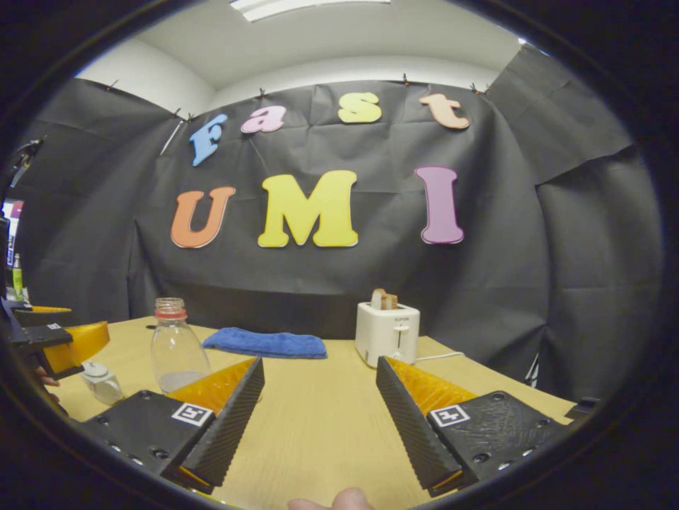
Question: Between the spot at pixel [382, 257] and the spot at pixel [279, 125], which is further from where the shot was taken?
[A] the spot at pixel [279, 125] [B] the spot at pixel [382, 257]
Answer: [A]

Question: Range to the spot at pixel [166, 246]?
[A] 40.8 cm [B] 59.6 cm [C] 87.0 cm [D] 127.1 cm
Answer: [C]

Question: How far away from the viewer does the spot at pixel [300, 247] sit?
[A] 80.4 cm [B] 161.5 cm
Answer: [A]

